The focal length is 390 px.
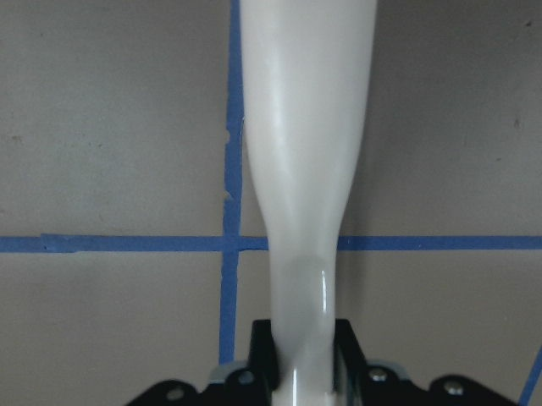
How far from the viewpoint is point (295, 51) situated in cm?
11.2

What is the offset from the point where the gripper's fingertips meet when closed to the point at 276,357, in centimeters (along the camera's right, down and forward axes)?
(-1.1, -0.4, -2.1)

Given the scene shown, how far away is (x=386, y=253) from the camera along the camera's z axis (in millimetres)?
245

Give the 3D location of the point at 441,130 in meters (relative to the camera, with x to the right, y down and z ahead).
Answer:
(0.093, -0.039, 0.221)

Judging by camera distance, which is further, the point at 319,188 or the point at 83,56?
the point at 83,56

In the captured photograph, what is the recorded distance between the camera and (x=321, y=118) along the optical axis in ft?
0.384

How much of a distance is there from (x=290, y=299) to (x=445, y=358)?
21.0 cm

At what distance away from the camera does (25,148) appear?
0.632ft

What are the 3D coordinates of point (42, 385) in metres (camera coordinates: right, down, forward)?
(-0.147, 0.117, 0.245)

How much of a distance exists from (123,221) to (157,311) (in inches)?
2.44

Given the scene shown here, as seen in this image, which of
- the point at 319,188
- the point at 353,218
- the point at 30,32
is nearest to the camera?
the point at 319,188

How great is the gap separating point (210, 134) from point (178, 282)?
0.091m

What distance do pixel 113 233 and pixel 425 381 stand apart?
0.803ft

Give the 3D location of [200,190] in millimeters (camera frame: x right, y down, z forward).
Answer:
(-41, -5, 213)

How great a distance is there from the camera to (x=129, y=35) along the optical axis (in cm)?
18.0

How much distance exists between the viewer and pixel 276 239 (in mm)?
132

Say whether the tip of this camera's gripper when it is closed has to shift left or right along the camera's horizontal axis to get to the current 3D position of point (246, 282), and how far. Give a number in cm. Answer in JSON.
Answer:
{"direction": "left", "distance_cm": 2.9}

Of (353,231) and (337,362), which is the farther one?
(353,231)

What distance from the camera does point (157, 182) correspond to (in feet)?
0.681

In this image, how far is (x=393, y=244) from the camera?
0.798ft

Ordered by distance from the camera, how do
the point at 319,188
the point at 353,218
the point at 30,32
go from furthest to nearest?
the point at 353,218
the point at 30,32
the point at 319,188

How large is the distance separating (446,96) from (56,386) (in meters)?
0.294

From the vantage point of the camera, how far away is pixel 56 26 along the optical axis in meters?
0.175

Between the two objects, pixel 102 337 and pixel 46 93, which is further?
pixel 102 337

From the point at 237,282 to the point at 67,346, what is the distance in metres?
0.111

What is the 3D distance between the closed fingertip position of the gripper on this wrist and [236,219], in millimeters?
86

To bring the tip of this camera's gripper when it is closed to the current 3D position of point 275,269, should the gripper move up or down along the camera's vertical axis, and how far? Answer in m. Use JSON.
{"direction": "up", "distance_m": 0.036}
